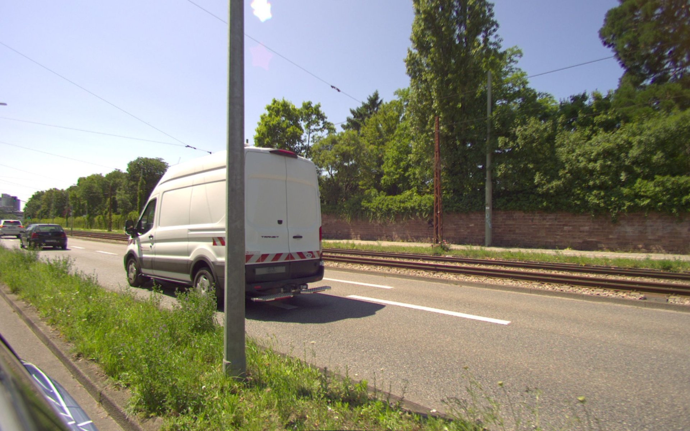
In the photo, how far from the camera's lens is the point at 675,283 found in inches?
336

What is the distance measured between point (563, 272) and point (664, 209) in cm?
1020

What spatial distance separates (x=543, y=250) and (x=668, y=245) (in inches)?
197

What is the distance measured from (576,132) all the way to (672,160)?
169 inches

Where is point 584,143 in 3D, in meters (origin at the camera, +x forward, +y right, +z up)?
(18.82, 12.86, 3.60)

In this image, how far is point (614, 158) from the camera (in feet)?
57.9

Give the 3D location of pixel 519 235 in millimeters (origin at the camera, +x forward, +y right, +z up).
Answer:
(20608, 10339, -1209)

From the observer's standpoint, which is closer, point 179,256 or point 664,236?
point 179,256

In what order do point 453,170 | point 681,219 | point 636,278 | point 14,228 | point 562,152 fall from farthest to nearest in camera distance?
1. point 14,228
2. point 453,170
3. point 562,152
4. point 681,219
5. point 636,278

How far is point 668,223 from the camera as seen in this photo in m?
16.3

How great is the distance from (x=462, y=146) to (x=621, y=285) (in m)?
15.1

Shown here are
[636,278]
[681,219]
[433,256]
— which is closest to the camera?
[636,278]

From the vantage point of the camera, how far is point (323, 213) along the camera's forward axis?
5.79 m

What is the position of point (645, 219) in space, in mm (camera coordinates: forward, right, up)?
(16944, 14435, -223)

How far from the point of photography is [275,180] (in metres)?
5.12

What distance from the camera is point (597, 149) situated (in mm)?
17927

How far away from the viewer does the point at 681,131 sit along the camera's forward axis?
16129 mm

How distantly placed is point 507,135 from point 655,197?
8146 millimetres

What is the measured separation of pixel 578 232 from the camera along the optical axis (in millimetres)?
18740

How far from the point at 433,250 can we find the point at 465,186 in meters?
6.77

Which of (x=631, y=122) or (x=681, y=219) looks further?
(x=631, y=122)

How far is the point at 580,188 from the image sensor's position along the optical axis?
18.3 meters

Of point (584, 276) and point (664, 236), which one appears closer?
point (584, 276)
